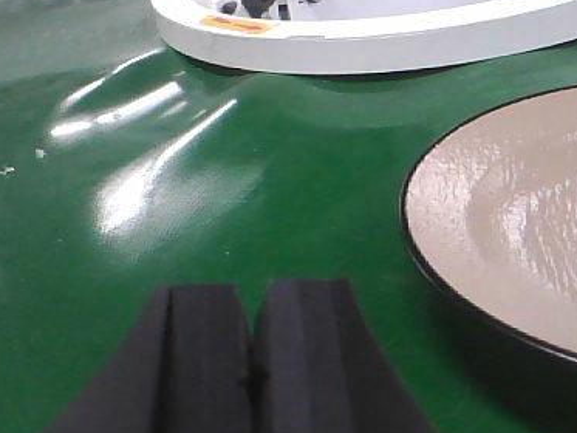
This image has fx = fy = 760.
what depth is the point at x=277, y=143 at ~51.7 cm
From the camera, how far is the point at x=358, y=194? ~44.3 cm
Range to the point at x=393, y=183? ~44.8 cm
Give the depth of the point at x=557, y=209 relative to the camera. ~36.4 cm
The point at x=28, y=138: more than 36 cm from the lens or not? Yes
Estimate depth: the point at x=440, y=396. ~30.8 cm
If I'm looking through this camera, how far away is the point at x=198, y=101? ~61.0 cm
